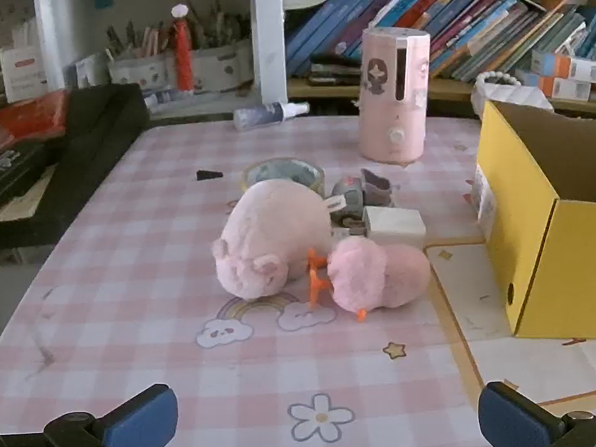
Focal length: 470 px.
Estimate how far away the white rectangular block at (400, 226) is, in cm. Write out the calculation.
Physical span: about 5.4 cm
Endpoints: (365, 222), (426, 230)
Span in the image = sqrt((426 - 365)^2 + (230 - 222)^2) = 62 px
Distance from the camera = focal length * physical span / span in the image = 470 * 5.4 / 62 = 40.9 cm
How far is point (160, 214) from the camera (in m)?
0.483
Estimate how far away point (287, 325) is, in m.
0.350
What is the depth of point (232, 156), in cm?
60.3
